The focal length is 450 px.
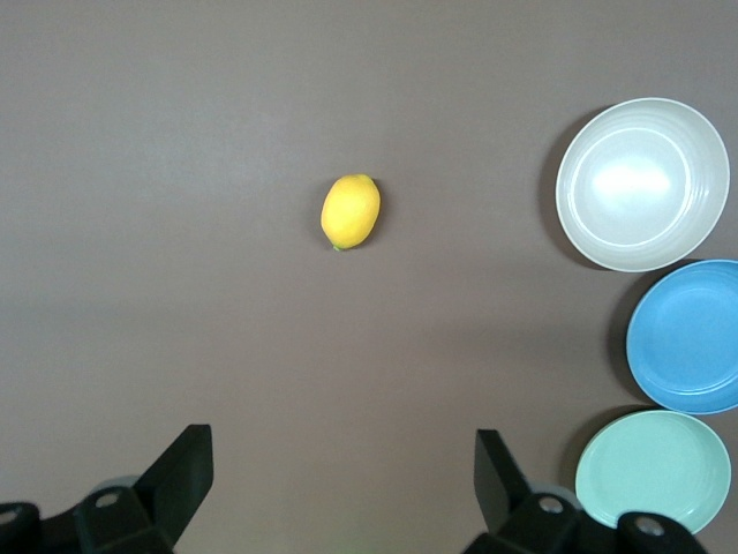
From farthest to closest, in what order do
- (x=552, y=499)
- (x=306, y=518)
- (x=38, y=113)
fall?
1. (x=306, y=518)
2. (x=38, y=113)
3. (x=552, y=499)

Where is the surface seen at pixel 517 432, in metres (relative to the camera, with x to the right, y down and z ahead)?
(0.194, 0.201, 0.596)

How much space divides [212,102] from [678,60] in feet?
1.790

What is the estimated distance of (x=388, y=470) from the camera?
0.611 metres

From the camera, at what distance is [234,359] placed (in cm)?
58.9

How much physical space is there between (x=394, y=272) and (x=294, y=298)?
5.20 inches

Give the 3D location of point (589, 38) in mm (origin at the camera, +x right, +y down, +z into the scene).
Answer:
(249, -279, 508)

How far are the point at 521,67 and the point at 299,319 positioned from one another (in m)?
0.405

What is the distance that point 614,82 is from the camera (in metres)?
0.516

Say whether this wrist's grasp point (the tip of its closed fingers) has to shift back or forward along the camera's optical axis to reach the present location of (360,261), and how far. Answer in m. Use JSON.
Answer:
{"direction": "forward", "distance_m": 0.397}

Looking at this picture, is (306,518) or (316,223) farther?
(306,518)

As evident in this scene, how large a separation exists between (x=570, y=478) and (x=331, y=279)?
1.386ft

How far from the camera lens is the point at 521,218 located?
1.794 feet

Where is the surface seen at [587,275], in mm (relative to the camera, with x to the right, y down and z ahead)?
(269, -8, 557)

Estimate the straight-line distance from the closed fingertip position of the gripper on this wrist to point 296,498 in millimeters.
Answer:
526

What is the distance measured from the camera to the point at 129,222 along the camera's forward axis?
1.840 feet

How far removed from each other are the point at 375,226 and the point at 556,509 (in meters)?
0.469

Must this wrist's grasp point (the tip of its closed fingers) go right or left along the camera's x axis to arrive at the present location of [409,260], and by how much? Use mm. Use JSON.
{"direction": "right", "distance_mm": 57}

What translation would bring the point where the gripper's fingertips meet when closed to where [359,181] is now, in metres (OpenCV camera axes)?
(-0.005, -0.173, 0.329)

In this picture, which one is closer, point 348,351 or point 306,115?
point 306,115

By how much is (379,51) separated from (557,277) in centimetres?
34.7

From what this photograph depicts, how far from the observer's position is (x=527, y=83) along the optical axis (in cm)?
51.9

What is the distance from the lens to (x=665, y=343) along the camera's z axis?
563 millimetres

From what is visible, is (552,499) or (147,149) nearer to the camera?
(552,499)

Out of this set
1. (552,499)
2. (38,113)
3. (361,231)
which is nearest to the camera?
(552,499)

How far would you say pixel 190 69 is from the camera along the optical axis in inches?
20.73

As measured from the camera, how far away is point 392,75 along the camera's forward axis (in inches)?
20.56
